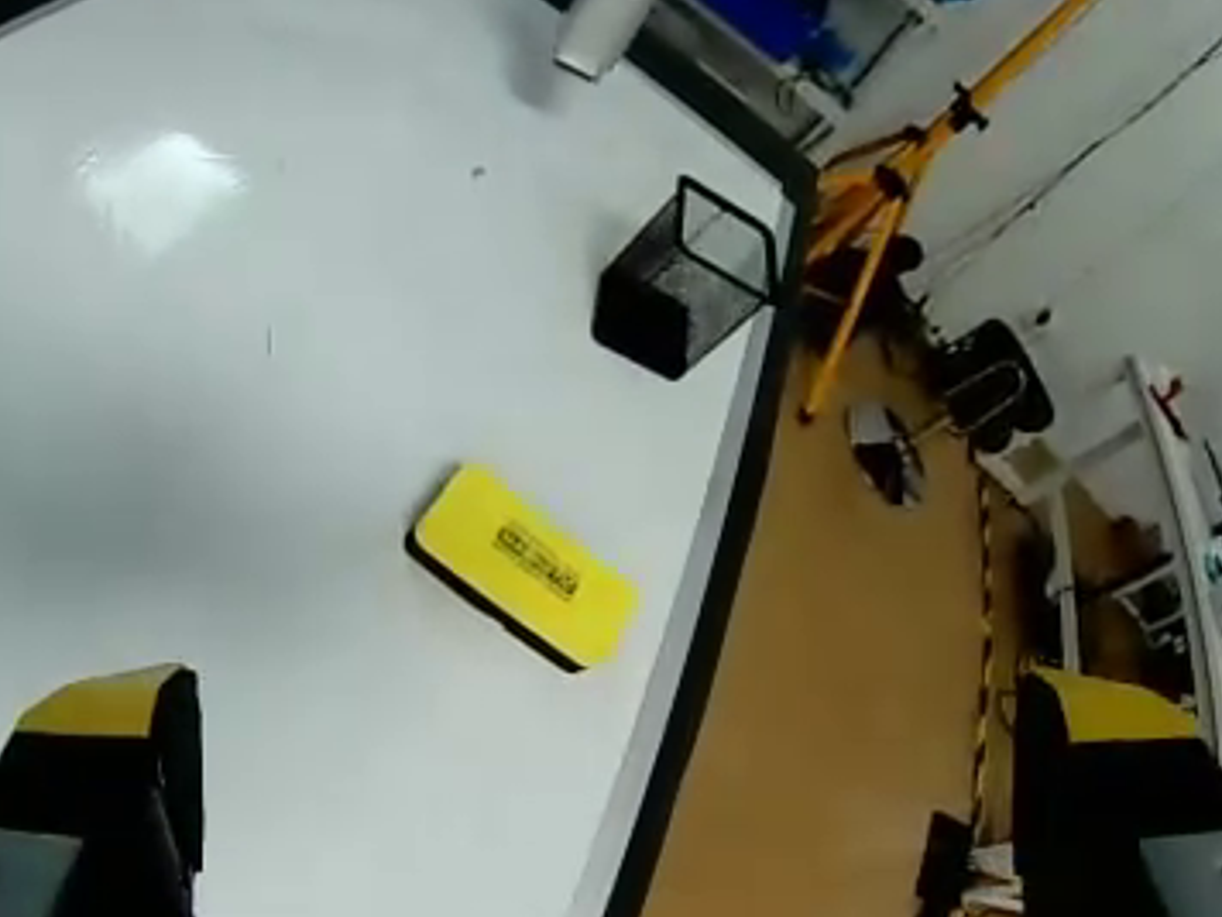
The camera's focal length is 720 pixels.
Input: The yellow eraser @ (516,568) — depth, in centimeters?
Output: Approximately 32.6cm.
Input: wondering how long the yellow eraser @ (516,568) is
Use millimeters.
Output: My estimate is 114mm.
